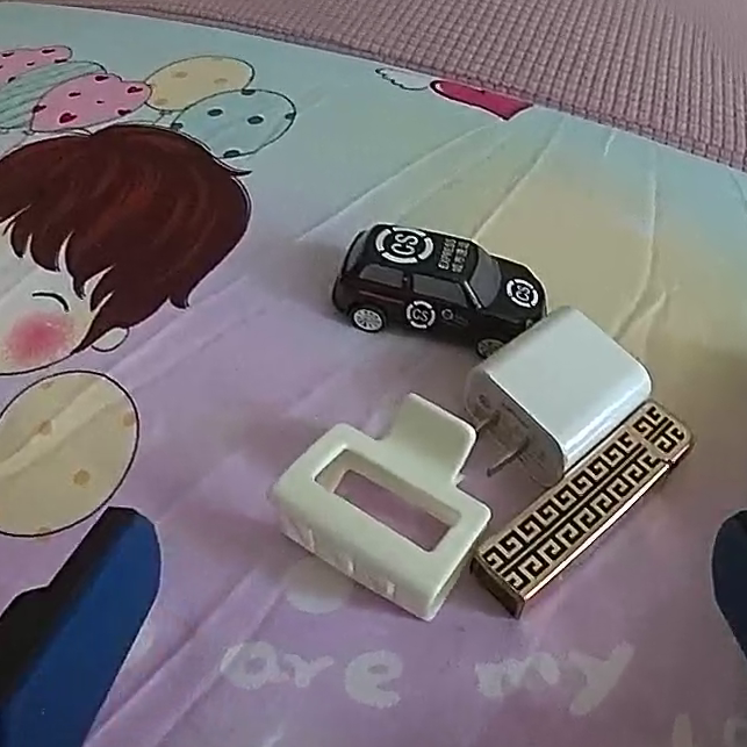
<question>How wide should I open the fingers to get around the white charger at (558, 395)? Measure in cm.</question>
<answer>4.8 cm</answer>
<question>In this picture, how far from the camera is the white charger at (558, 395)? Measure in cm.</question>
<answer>20.7 cm</answer>
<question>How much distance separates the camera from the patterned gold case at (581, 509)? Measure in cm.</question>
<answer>19.4 cm</answer>
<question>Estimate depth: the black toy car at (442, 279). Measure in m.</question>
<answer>0.232 m</answer>
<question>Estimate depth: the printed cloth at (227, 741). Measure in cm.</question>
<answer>15.5 cm</answer>
